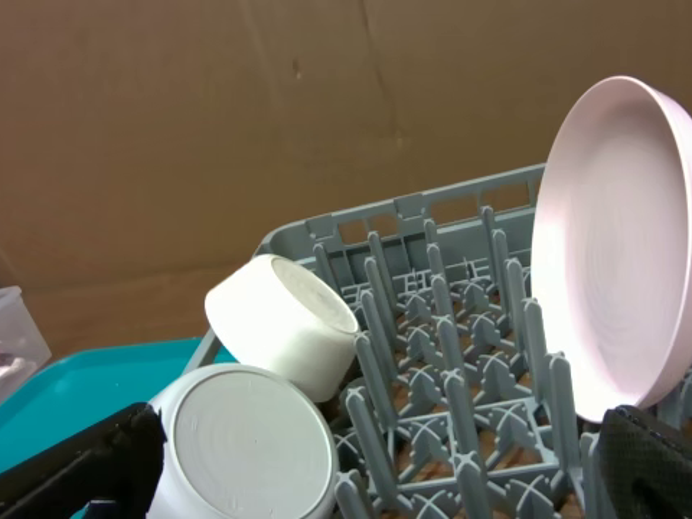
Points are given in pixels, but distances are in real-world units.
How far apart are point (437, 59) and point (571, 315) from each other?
356mm

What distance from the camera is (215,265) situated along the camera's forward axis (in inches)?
29.88

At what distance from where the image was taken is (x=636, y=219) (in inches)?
9.40

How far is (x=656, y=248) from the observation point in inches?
8.69

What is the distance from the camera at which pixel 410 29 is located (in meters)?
0.52

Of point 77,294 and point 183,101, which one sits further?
point 77,294

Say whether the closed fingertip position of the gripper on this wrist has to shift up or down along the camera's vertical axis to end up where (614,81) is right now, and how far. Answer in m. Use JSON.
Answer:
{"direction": "up", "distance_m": 0.125}

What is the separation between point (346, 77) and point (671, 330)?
0.47m

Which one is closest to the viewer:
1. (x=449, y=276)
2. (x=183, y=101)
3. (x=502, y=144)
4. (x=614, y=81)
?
(x=614, y=81)

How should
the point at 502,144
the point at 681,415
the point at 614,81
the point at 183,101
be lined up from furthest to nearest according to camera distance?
the point at 183,101
the point at 502,144
the point at 681,415
the point at 614,81

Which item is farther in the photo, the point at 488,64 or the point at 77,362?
the point at 77,362

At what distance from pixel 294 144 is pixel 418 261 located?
0.25m

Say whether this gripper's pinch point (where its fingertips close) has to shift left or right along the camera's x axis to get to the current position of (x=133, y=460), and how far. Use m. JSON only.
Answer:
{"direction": "left", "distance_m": 0.045}

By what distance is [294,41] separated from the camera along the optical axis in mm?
567

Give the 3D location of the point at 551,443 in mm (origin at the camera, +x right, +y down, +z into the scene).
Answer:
(127, 114, 280)

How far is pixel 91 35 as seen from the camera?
0.64 m

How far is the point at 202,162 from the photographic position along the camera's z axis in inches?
26.94

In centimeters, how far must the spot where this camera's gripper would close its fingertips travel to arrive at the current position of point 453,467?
21.8

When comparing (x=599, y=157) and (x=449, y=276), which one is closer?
(x=599, y=157)

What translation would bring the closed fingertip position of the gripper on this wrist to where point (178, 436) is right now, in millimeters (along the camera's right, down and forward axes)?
(-79, 42, 112)

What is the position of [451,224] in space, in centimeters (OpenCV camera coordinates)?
(11.0, -3.6, 47.6)

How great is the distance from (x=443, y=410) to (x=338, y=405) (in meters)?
0.08

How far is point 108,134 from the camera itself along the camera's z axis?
71.0 cm

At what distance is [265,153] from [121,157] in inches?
9.36

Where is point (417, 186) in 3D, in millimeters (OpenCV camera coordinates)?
(94, -95, 608)

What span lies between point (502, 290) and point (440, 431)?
14.9cm

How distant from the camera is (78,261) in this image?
85.4cm
